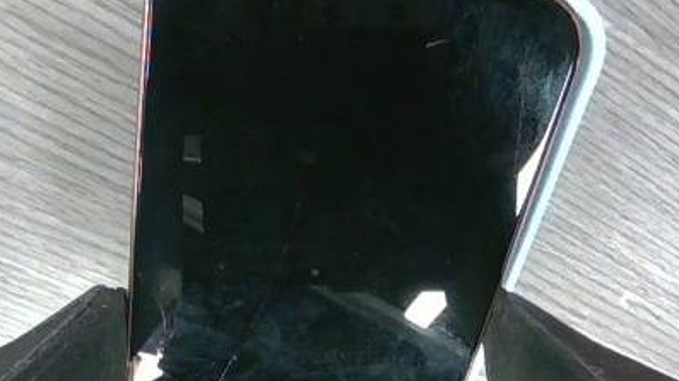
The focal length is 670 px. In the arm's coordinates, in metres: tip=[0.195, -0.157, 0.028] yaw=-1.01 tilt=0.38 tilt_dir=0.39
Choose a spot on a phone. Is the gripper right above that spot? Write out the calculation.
Phone: at (361, 105)
Where the gripper would land: (308, 311)
Error right in the picture ≈ 0.010 m
Error up in the picture ≈ 0.048 m
Picture right, in the arm's axes = (cos(yaw), sin(yaw)) = (cos(-1.01), sin(-1.01)) = (0.532, -0.847)
Picture up, in the arm's axes = (-sin(yaw), cos(yaw)) = (0.847, 0.532)
Move = error right × picture right + error up × picture up = 0.010 × (0.532, -0.847) + 0.048 × (0.847, 0.532) = (0.046, 0.017) m
New position = tip + move = (0.195, -0.157) + (0.046, 0.017) = (0.241, -0.140) m
Length of the move = √(0.046² + 0.017²) = 0.049 m
Lined up (within 0.02 m)? 0.049 ≥ 0.02, so no
